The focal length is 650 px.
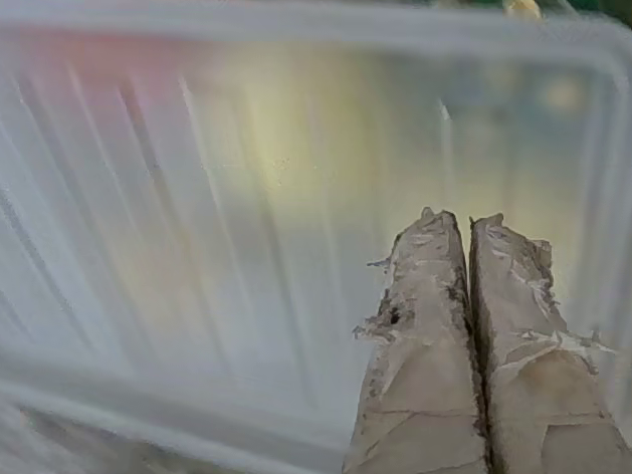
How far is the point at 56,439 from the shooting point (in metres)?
0.54

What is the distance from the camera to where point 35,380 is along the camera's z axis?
0.49 m

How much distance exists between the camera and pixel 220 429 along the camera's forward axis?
1.398ft

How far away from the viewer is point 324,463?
40.0 cm

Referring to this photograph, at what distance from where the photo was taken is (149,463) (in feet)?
1.65

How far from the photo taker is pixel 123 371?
425 mm

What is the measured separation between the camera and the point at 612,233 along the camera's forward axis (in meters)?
0.22

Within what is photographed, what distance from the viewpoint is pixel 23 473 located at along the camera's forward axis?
0.62 metres

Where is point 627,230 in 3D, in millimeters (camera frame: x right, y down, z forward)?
(111, -3, 218)

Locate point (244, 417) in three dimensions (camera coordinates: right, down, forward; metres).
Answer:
(-0.044, 0.112, 0.404)

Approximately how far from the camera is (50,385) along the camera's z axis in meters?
0.48
